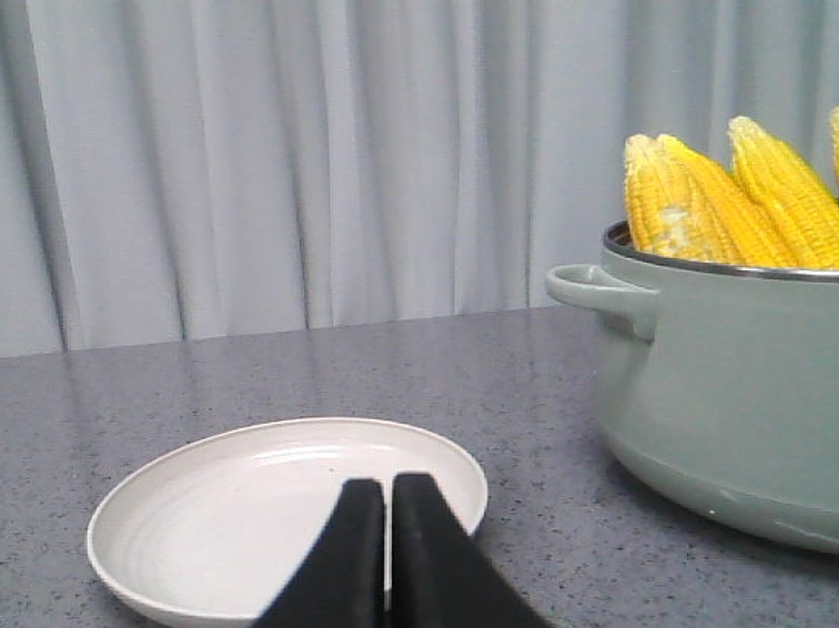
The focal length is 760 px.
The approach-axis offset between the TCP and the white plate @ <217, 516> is 9.7 in.
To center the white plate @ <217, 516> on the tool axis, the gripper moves 3.3 in left and 6.7 in down.
